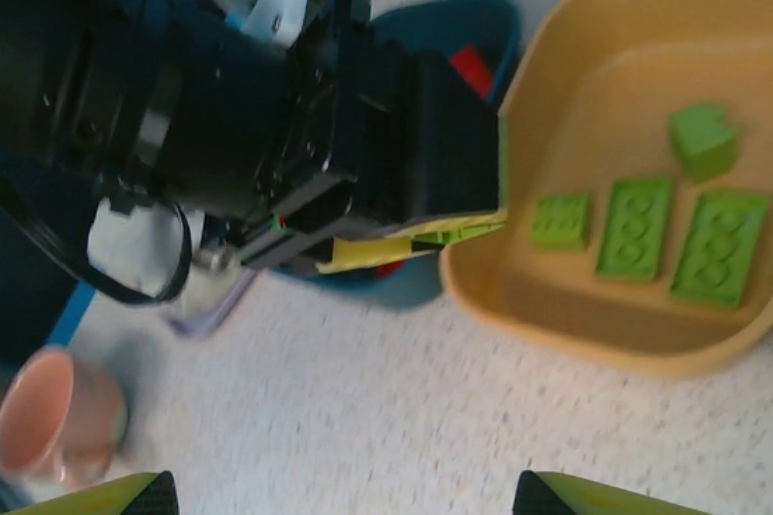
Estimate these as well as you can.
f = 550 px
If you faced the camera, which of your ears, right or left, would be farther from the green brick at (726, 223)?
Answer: right
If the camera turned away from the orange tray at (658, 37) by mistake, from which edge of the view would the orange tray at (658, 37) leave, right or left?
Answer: right
